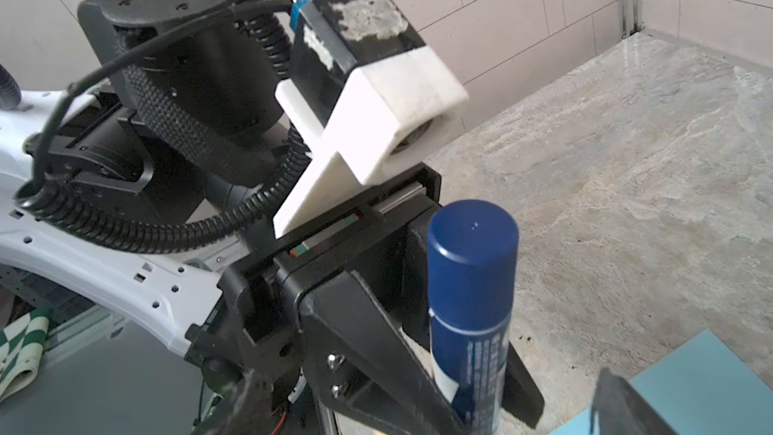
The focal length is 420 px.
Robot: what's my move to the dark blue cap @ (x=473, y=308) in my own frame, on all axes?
right by 1.3 centimeters; up by 0.3 centimeters; forward by 2.3 centimeters
